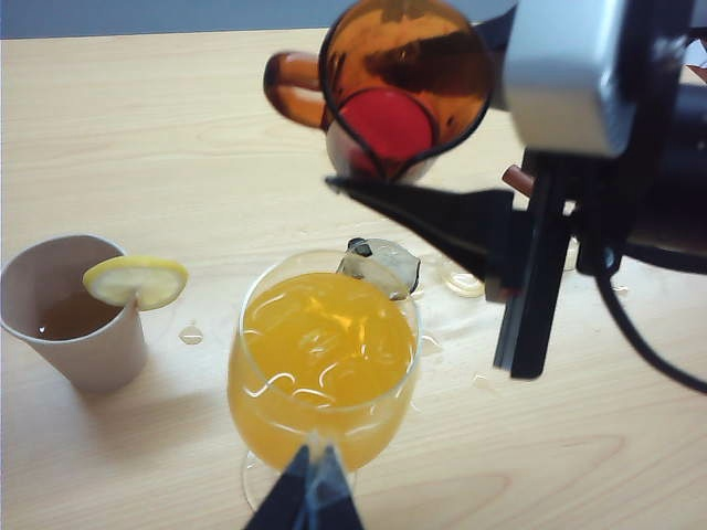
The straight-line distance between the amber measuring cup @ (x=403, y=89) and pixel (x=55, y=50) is 53 cm.
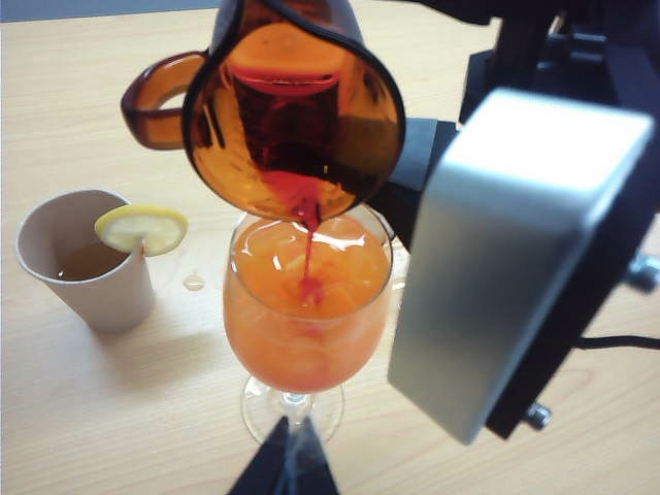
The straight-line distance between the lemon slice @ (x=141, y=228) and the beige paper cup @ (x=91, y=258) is 9 cm.
